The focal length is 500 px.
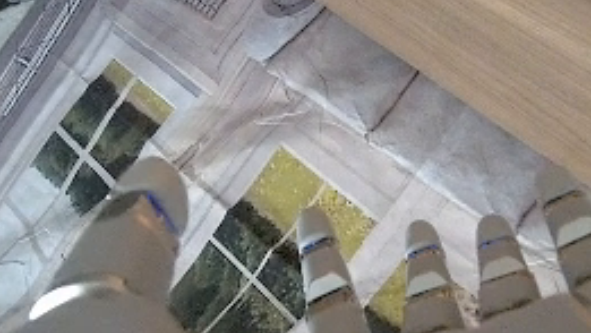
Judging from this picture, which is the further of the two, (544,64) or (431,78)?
(431,78)

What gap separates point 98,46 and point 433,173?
56.6cm

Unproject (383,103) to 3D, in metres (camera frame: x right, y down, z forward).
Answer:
(0.102, -0.064, 0.563)

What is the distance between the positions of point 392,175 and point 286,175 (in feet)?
0.406

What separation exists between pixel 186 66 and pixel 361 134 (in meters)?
0.294

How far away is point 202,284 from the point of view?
56.0 centimetres

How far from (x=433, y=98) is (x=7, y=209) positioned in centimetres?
63.0

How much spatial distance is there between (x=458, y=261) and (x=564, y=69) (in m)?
0.190

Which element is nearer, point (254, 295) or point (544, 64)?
point (544, 64)

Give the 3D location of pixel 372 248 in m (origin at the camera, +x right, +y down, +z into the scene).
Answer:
(0.080, 0.077, 0.500)

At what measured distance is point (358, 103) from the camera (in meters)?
0.576

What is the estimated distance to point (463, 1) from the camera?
382 millimetres

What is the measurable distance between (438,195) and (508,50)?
15.7 centimetres

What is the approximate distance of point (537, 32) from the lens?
0.335 meters

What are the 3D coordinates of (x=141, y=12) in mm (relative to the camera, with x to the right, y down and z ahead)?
(-223, -207, 807)

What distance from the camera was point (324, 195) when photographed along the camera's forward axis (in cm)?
54.5

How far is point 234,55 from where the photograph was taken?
27.44 inches

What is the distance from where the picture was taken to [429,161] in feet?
1.674

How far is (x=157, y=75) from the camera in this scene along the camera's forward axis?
745mm

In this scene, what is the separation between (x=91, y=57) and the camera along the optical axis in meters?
0.822
